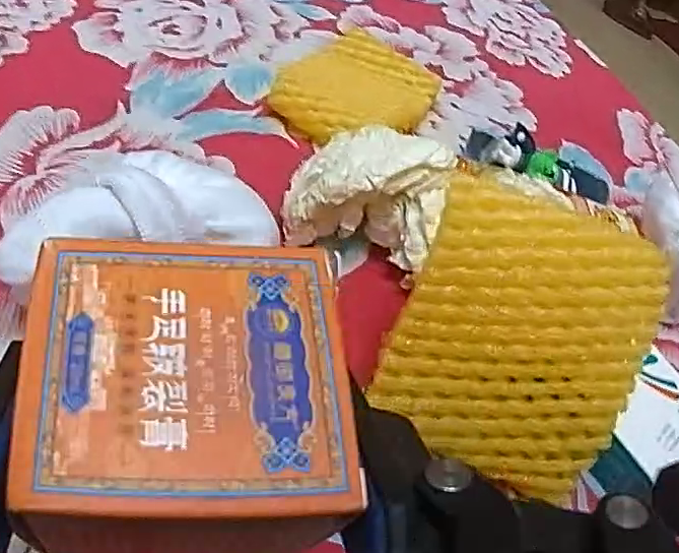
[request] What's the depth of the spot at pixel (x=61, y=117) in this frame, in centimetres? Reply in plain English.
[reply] From the lens, the spot at pixel (x=61, y=117) is about 23.9 cm away.
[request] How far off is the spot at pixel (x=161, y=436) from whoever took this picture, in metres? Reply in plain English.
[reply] The range from the camera to the spot at pixel (x=161, y=436) is 0.077 m.
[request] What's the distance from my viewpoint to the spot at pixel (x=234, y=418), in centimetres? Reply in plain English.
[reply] The depth of the spot at pixel (x=234, y=418) is 8.1 cm.
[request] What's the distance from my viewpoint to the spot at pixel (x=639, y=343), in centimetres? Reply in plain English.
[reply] The spot at pixel (x=639, y=343) appears at a camera distance of 16.8 cm.
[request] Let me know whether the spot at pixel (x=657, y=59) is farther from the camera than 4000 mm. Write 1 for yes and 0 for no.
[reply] 0
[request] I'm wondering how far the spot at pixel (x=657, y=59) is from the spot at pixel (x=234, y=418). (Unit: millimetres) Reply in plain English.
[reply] Straight-line distance, the spot at pixel (x=234, y=418) to the spot at pixel (x=657, y=59): 2403 mm.
